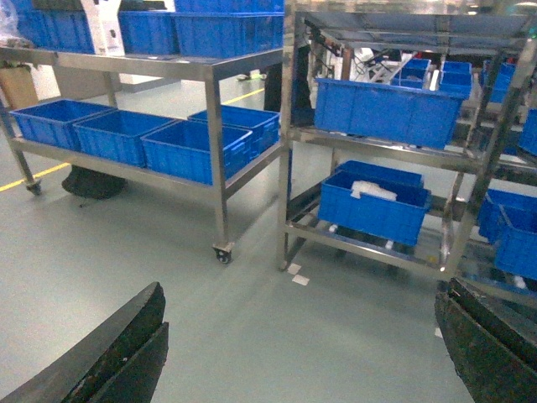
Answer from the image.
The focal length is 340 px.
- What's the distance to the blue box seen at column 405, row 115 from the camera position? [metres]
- The camera is separated from the blue box seen at column 405, row 115 by 1.098 m.
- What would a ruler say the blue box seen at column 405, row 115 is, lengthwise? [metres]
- The longest side of the blue box seen at column 405, row 115 is approximately 0.449 m.
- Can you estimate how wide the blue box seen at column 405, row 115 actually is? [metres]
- The span of the blue box seen at column 405, row 115 from edge to edge is 0.168 m.
